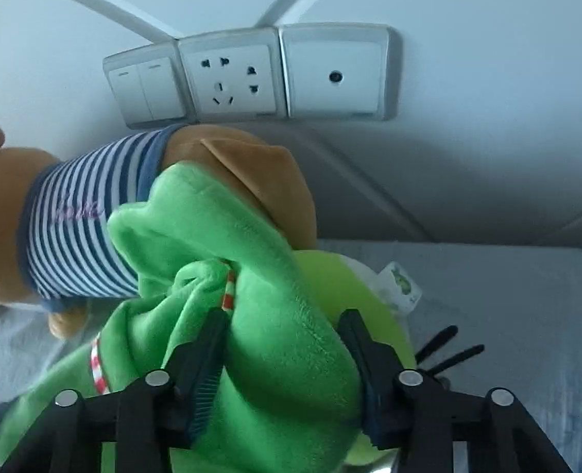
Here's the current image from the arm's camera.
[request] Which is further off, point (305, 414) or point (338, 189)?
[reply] point (338, 189)
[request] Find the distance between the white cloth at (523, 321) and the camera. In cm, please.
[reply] 21.9cm
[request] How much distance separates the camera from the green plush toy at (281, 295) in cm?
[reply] 9.7cm
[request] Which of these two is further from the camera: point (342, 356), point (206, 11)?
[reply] point (206, 11)
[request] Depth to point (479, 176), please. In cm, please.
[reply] 28.1cm
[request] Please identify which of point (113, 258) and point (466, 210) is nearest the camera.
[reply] point (113, 258)
